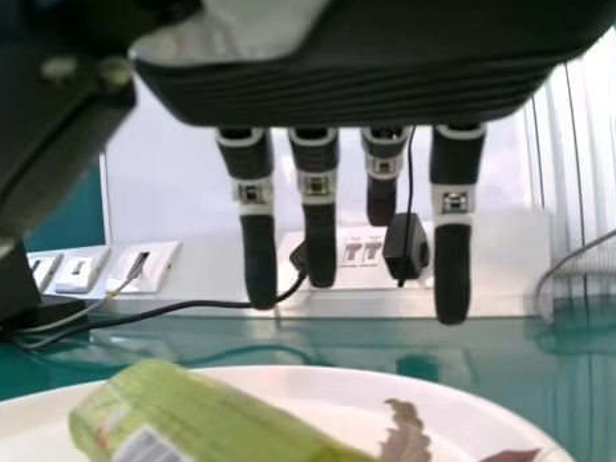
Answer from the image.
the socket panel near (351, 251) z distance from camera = 527 mm.
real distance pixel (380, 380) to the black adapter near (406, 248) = 226 mm.
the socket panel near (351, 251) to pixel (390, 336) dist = 140 mm.
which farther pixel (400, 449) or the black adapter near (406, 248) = The black adapter near (406, 248).
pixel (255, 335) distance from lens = 472 mm.
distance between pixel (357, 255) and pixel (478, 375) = 248 mm.
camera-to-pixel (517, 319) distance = 406 mm.
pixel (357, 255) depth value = 519 mm.
